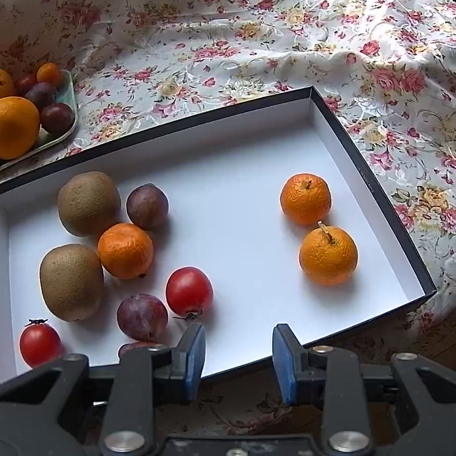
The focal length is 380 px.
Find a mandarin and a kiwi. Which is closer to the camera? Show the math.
Mandarin: at (304, 195), depth ≈ 28.6 cm
Kiwi: at (70, 273), depth ≈ 25.1 cm
Compare the depths: 25.1 < 28.6
Closer: kiwi
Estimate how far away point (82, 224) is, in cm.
28.4
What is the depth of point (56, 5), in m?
0.378
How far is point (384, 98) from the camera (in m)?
0.368
